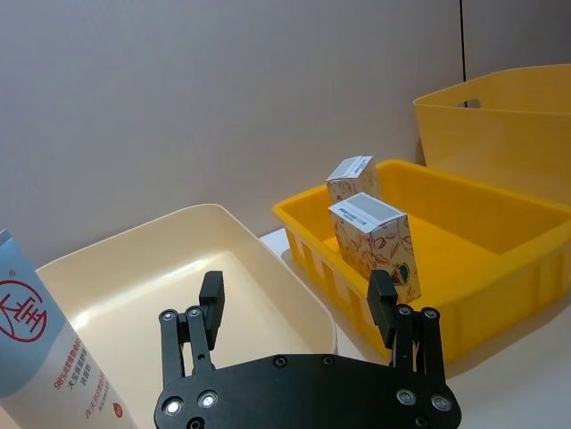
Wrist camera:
Between the surface at (121, 103) and the surface at (397, 385), the one more in the foreground is the surface at (397, 385).
Between the surface at (239, 374) and the surface at (326, 143), the one more in the foreground is the surface at (239, 374).
Between the surface at (279, 151) and the surface at (547, 171), the one more in the foreground is the surface at (547, 171).
By my estimate, the surface at (259, 155) is 477mm from the camera.
